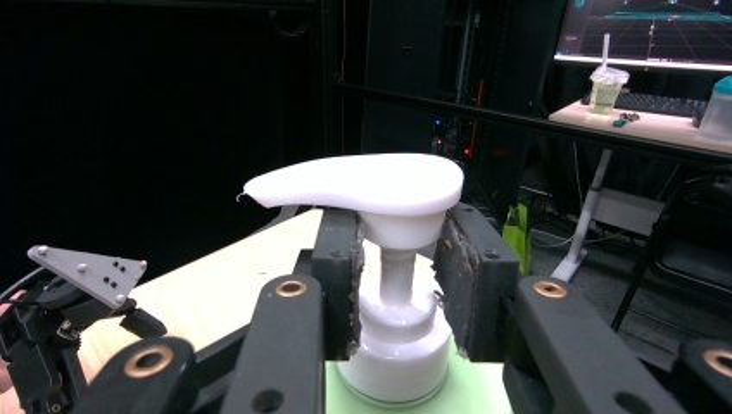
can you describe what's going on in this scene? a dark gripper is positioned around the neck of a white pump dispenser on a bottle with a green lower part. there's a light wooden table behind it and another gripper-like device off to the left. in the background on the right is a desk with a monitor, a keyboard and a drink cup with a straw.
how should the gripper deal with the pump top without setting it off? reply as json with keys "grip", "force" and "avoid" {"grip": "close the jaws on the sides of the neck under the head", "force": "gentle but firm", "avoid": "pushing down on the head"}
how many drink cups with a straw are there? just one
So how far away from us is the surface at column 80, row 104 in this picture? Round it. 1.0 m
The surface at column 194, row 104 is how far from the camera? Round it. 1.2 m
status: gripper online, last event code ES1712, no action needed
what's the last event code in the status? the last event code is ES1712.
